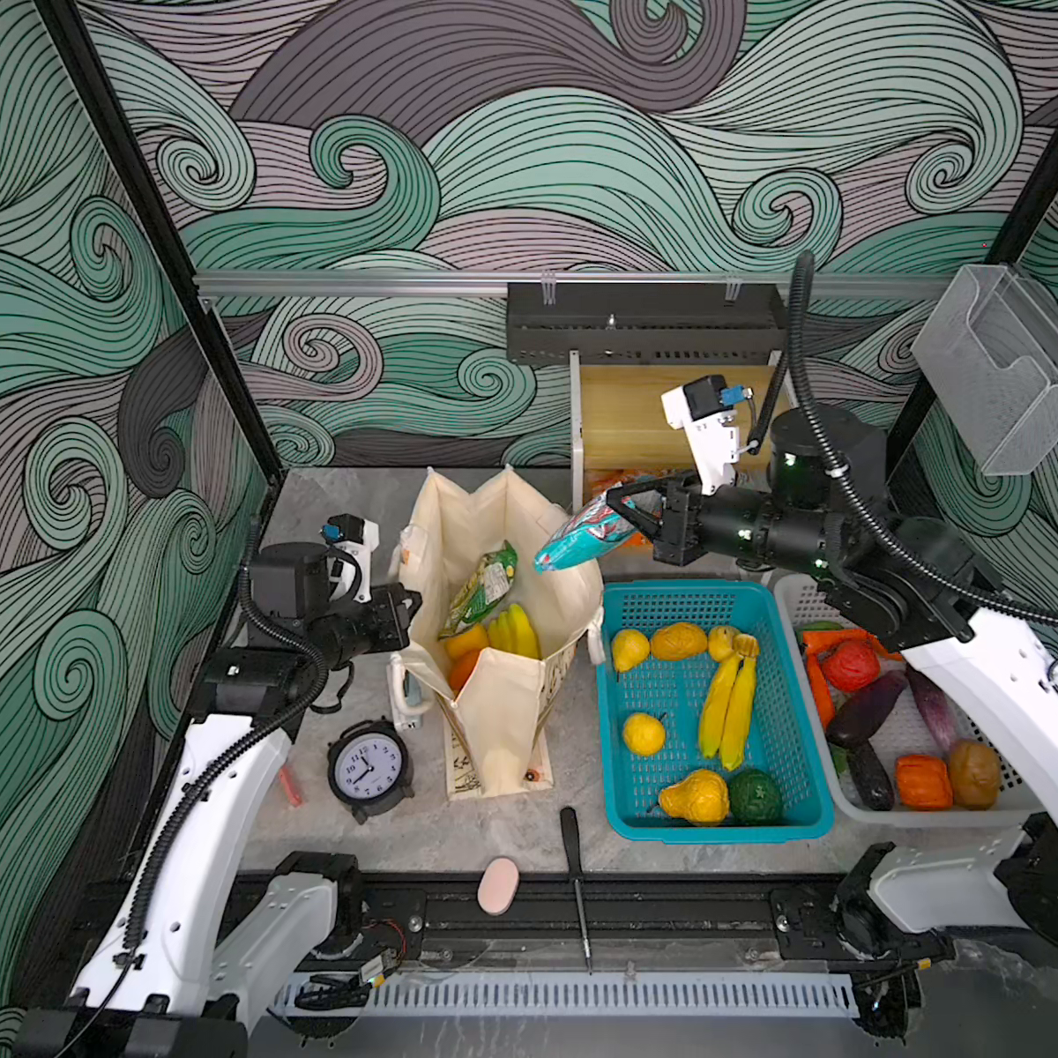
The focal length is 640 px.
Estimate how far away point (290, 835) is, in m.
0.816
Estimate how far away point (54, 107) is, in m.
0.733
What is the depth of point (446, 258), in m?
0.961
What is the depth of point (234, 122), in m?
0.816
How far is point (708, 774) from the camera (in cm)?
81.2
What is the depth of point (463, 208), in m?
0.905
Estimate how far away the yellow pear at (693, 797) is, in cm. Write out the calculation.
True size ≈ 8.5 cm
Endpoints: (659, 797), (727, 797)
Apparent size = 727 − 659 = 68 px
Distance = focal length × true size / apparent size = 640 × 8.5 / 68 = 80.0 cm
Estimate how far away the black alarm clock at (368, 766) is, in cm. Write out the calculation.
True size ≈ 10.8 cm
Endpoints: (330, 787), (406, 745)
Apparent size = √((406 − 330)² + (787 − 745)²) = 87 px
Distance = focal length × true size / apparent size = 640 × 10.8 / 87 = 79.4 cm
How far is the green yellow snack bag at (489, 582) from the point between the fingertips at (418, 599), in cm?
20.0
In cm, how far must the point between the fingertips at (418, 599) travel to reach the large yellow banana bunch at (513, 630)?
20.9
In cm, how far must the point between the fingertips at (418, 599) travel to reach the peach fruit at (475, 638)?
19.9
